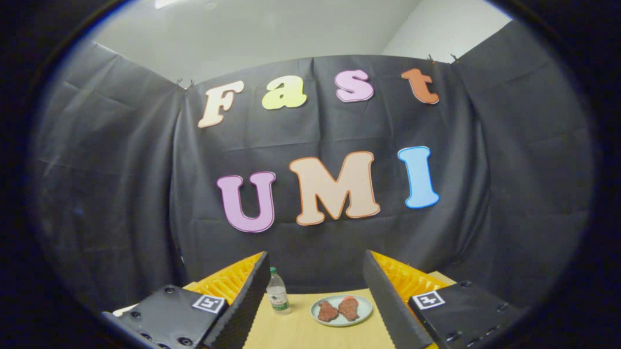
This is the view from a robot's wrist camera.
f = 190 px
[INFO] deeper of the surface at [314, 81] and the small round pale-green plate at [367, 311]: the surface at [314, 81]
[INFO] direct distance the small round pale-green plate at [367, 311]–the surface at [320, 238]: 414 mm
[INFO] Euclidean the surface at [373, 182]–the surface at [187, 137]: 1058 mm
